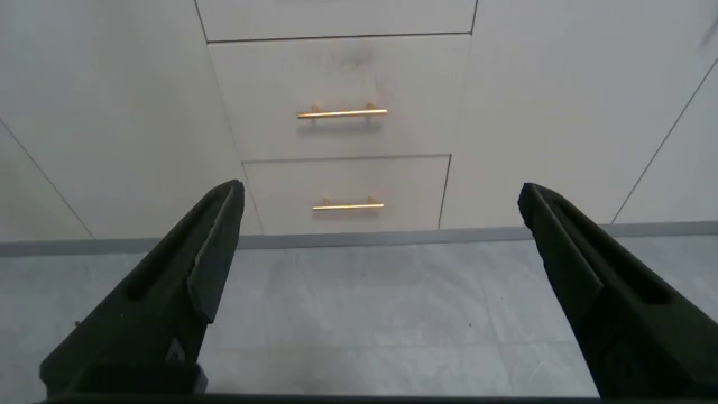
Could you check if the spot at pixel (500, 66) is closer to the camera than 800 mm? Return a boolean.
true

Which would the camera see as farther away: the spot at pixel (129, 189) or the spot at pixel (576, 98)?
the spot at pixel (129, 189)

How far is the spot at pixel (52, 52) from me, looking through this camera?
about 556 mm

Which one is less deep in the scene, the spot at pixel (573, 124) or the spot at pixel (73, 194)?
the spot at pixel (573, 124)

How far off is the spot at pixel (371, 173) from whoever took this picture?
about 734 mm

